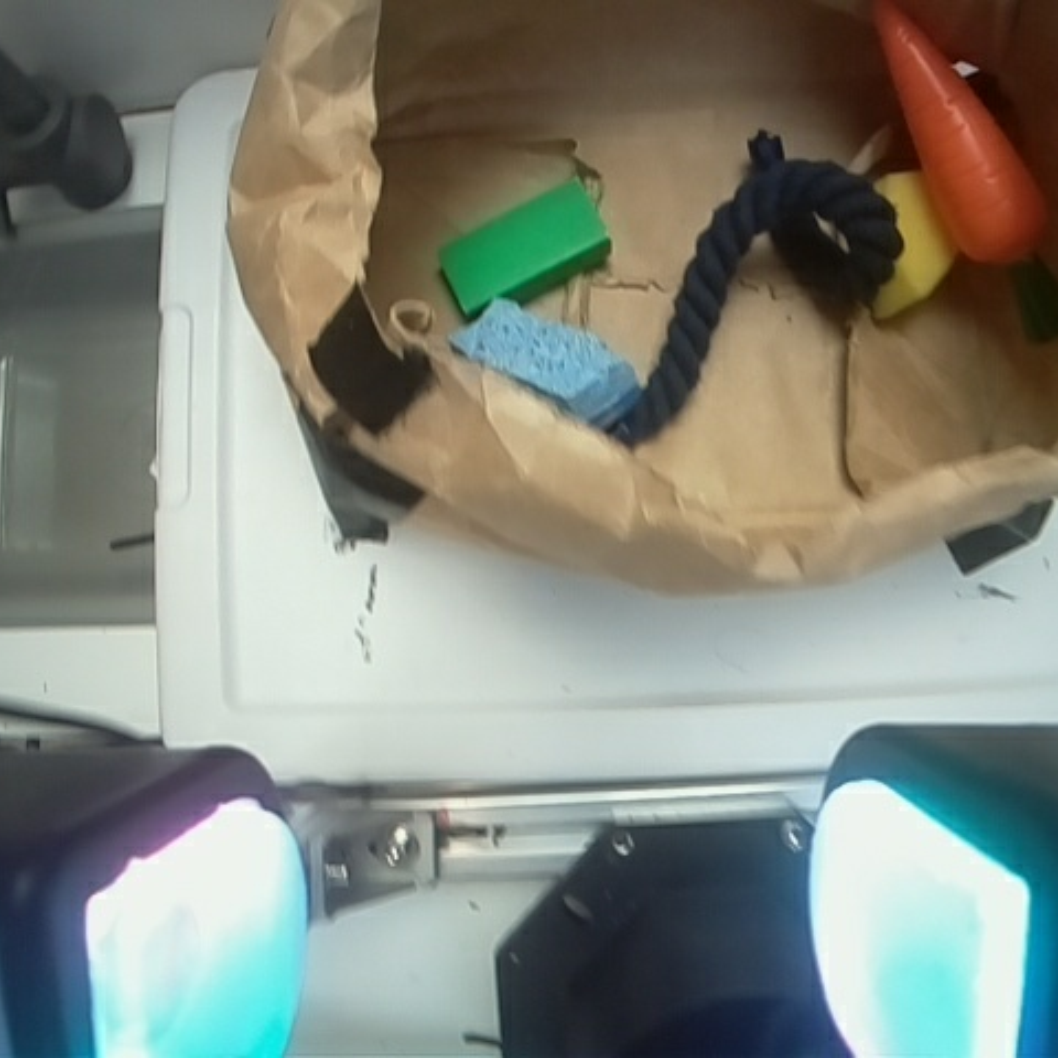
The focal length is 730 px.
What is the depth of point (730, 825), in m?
0.252
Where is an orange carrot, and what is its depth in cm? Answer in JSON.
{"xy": [984, 188], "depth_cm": 22.2}
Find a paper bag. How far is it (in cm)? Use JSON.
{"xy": [840, 441], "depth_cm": 27.4}
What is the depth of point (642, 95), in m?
0.280
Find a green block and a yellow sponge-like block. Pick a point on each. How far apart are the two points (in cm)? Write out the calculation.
Green block: at (552, 236), depth ≈ 26.5 cm
Yellow sponge-like block: at (929, 252), depth ≈ 24.6 cm
Offset across the image ≈ 13.2 cm
Depth offset = 26.5 - 24.6 = 1.9 cm
Distance = sqrt(offset across the image^2 + depth offset^2) = sqrt(13.2^2 + 1.9^2) = 13.3 cm
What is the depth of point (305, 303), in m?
0.170
